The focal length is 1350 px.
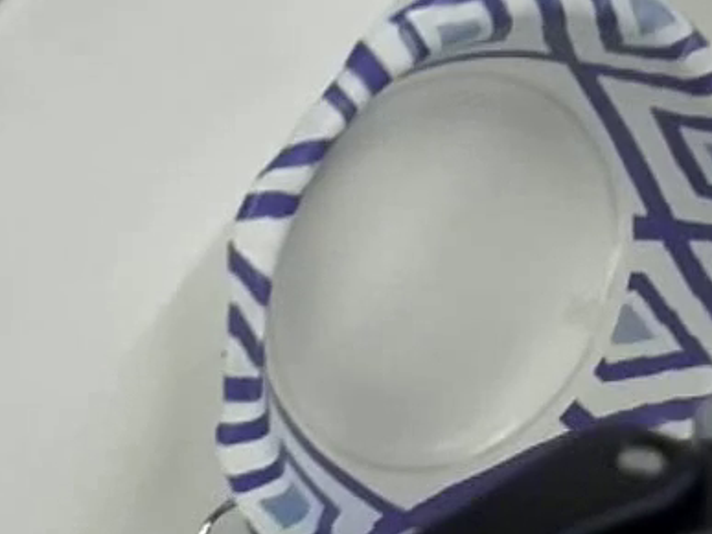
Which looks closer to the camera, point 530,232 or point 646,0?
point 646,0

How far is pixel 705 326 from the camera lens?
1.156ft

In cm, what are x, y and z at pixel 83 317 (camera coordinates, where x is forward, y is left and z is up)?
(28.6, 5.3, -1.0)

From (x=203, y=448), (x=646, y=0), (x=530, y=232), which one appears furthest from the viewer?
(x=530, y=232)

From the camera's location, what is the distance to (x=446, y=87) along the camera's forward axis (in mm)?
312

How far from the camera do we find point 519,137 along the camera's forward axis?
32.6 centimetres

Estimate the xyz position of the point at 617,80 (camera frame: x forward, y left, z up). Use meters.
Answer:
(0.312, -0.061, 0.044)

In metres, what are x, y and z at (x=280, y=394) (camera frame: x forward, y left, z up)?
(0.315, 0.016, -0.029)

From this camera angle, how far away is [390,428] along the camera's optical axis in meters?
0.333

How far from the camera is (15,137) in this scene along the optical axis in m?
0.269

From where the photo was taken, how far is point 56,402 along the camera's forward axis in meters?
0.289

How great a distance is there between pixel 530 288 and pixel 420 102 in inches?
2.45

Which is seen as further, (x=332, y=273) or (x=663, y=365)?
(x=663, y=365)

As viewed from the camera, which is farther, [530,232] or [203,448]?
[530,232]

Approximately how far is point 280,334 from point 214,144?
47mm

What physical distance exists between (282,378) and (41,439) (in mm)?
53

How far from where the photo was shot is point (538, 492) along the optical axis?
0.116 meters

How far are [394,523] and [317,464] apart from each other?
26 mm

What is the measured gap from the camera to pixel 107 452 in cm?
29.8

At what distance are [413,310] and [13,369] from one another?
9.1 centimetres

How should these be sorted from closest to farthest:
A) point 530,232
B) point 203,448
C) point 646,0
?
point 646,0, point 203,448, point 530,232

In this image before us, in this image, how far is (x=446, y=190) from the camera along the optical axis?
320 millimetres

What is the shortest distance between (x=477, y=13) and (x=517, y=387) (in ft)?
0.385
